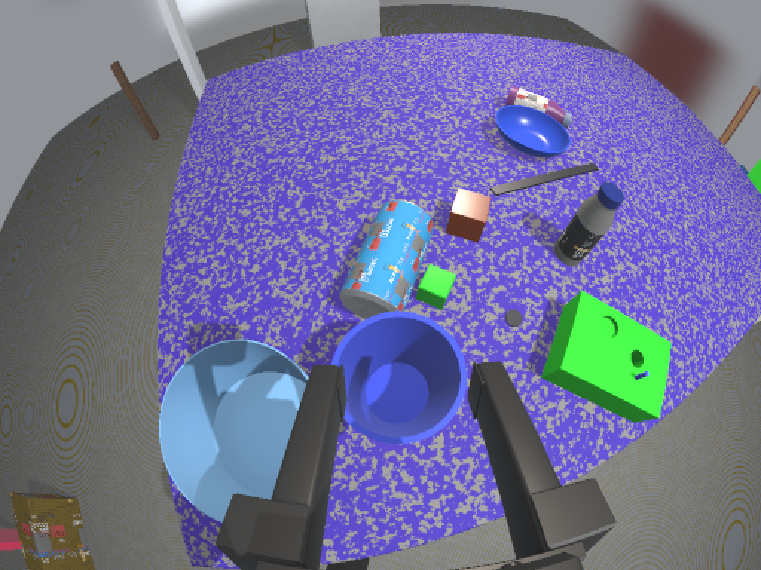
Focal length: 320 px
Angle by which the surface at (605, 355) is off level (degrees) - 0°
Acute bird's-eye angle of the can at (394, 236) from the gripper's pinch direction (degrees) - 70°
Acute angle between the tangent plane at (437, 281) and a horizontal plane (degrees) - 0°
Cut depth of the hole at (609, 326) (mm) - 6 millimeters
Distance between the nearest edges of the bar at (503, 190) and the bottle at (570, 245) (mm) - 96 millimeters
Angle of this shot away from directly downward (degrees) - 27°
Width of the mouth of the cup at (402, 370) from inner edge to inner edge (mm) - 86 millimeters
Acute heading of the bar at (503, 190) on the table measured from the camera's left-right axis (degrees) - 21°
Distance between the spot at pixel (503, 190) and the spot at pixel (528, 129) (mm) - 186 millimeters
